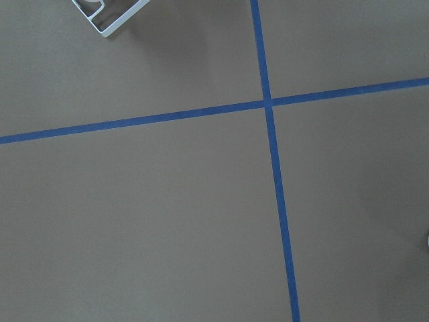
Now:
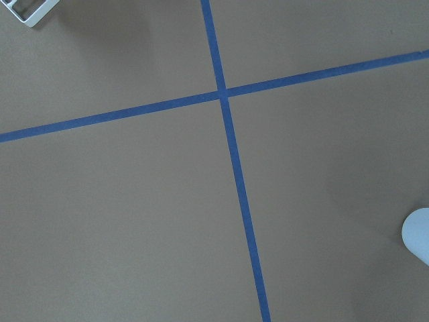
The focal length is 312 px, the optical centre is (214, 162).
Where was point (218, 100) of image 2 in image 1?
[263, 109]
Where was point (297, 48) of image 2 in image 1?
[336, 66]
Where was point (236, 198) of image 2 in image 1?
[274, 197]
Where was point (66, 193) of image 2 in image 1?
[122, 182]
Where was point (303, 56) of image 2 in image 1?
[342, 73]
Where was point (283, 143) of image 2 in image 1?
[319, 150]
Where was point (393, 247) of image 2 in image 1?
[419, 254]
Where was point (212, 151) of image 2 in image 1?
[254, 153]
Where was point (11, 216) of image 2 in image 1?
[73, 199]
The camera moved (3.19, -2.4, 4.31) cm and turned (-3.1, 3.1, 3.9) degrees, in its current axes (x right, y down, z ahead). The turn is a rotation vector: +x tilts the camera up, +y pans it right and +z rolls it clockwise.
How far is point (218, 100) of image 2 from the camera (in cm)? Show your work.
Match in image 1: (263, 109)
Lens distortion: small
Without the rotation = (263, 109) rotated by (3.1, -3.1, -3.9) degrees = (242, 89)
Parallax in x = 242 − 218 = 24 px
Pixels from centre = 242 − 214 = 28 px
Depth = (focal length × move right − pixels from centre × move ahead) / parallax = (312 × 3.19 − 28 × 4.31) / 24 = (995.28 − 120.68) / 24 = 874.6 / 24 = 36.4 cm
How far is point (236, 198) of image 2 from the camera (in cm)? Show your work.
Match in image 1: (274, 197)
Lens distortion: small
Without the rotation = (274, 197) rotated by (3.1, -3.1, -3.9) degrees = (258, 176)
Parallax in x = 258 − 236 = 22 px
Pixels from centre = 258 − 214 = 44 px
Depth = (focal length × move right − pixels from centre × move ahead) / parallax = (312 × 3.19 − 44 × 4.31) / 22 = (995.28 − 189.64) / 22 = 805.64 / 22 = 36.6 cm
